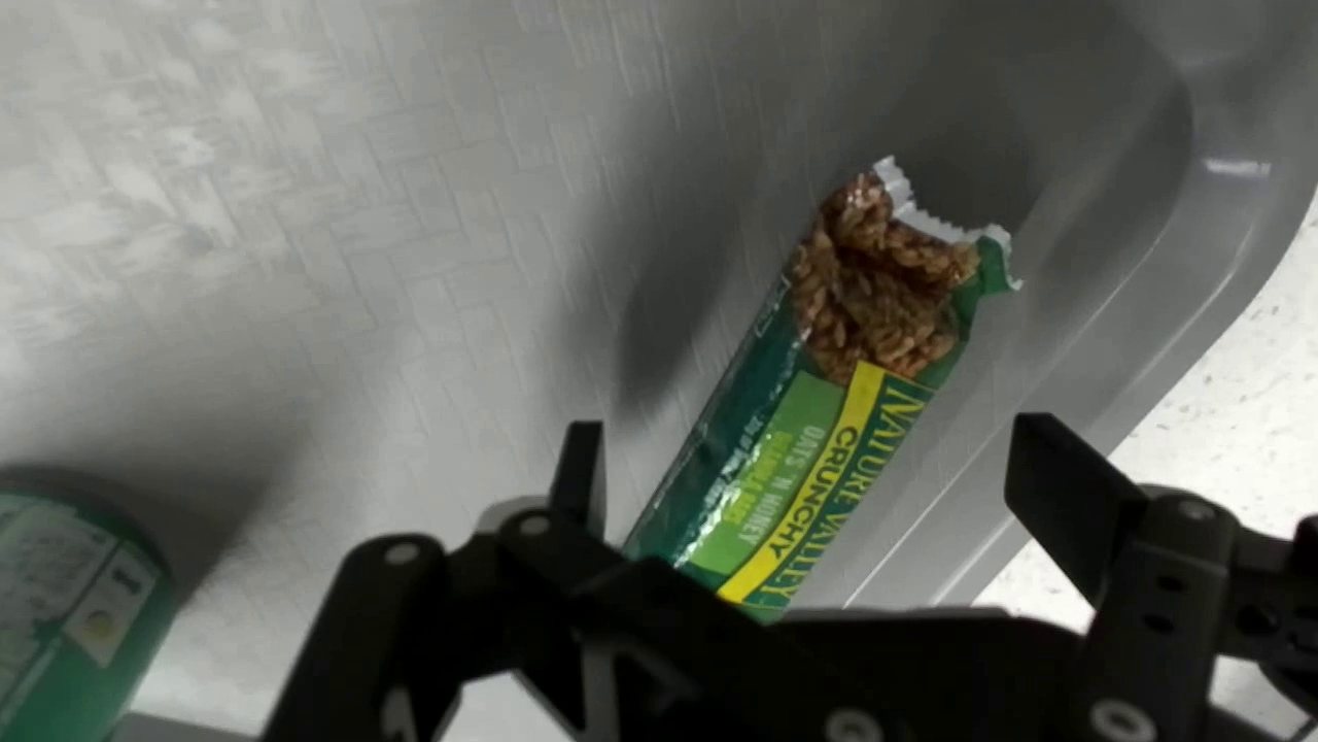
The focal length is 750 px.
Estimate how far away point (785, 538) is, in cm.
17.4
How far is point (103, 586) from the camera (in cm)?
15.2
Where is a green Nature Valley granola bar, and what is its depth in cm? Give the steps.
Position in the image: (848, 351)
Opposite edges: (741, 345), (898, 445)
Size in pixels = √((898 - 741)² + (445 - 345)²) = 186 px
Real size ≈ 4.2 cm
Distance from the camera = focal length × real size / size in pixels = 750 × 4.2 / 186 = 16.9 cm
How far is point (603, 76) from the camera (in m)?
0.145
